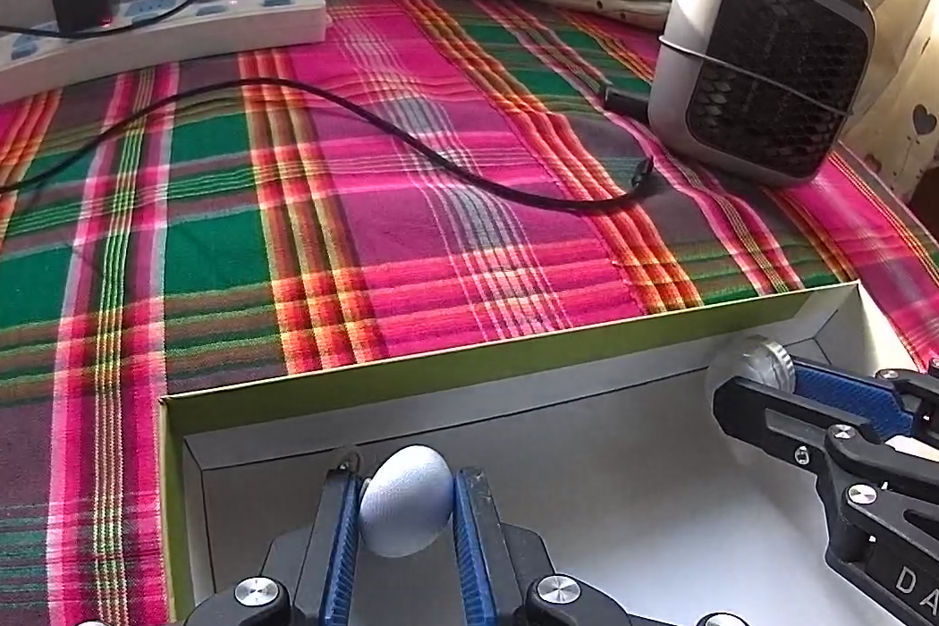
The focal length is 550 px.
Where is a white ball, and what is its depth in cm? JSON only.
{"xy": [405, 504], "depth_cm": 11.0}
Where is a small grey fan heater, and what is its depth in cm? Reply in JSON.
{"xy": [768, 40], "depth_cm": 19.1}
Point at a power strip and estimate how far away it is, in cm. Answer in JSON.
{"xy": [281, 12], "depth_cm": 27.7}
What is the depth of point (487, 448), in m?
0.145
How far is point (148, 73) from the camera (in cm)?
26.7
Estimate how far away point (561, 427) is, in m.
0.150
